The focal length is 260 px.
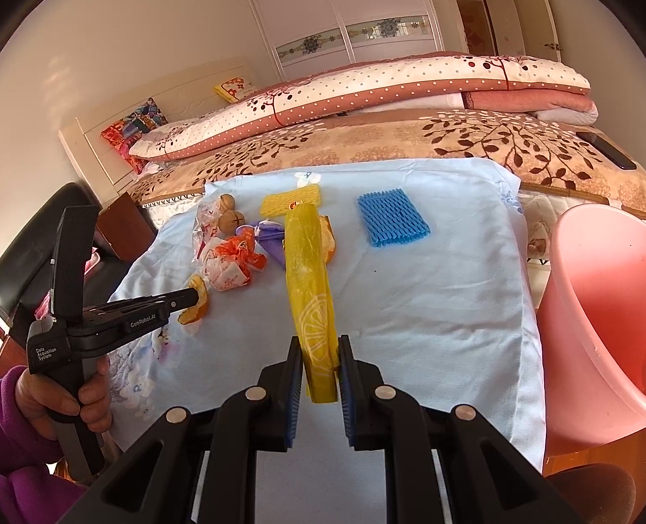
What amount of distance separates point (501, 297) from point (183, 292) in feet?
0.901

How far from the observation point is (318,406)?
14.5cm

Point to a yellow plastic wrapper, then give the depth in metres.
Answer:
(310, 288), 0.112 metres

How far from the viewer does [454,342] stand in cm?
14.9

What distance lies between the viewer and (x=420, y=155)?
0.375 m

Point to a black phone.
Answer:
[605,150]

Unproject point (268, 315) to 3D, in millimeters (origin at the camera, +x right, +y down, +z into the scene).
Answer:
(-47, 45, 216)

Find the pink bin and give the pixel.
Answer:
(603, 313)

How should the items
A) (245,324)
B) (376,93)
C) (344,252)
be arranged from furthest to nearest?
1. (376,93)
2. (344,252)
3. (245,324)

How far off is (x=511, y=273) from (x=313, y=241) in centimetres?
15.6

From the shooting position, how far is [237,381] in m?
0.172

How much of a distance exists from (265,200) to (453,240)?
0.247m

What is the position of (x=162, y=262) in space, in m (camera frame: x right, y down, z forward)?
(-0.246, -0.003, 0.348)

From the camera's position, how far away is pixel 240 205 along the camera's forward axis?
1.316ft

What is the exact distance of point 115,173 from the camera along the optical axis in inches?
42.02

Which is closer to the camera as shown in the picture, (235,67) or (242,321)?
(242,321)

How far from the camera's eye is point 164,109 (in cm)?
127.4

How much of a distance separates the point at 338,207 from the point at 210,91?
6.515 feet

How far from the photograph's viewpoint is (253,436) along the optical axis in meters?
0.061

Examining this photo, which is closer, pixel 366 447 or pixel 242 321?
pixel 366 447
